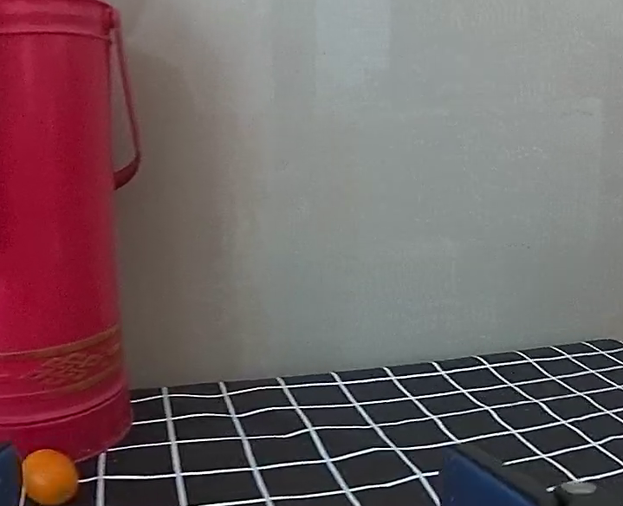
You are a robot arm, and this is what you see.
In terms of distance to the camera, between the tall pink-red thermos located at 15,194 and the black-and-white checked tablecloth located at 422,445 the larger belongs to the black-and-white checked tablecloth.
The point at 257,345 is at a depth of 20.7 inches.
The actual distance between the tall pink-red thermos located at 15,194 and the black-and-white checked tablecloth located at 422,445 is close to 11.5 inches.
The range from the camera to the point at 405,446 is 15.8 inches.
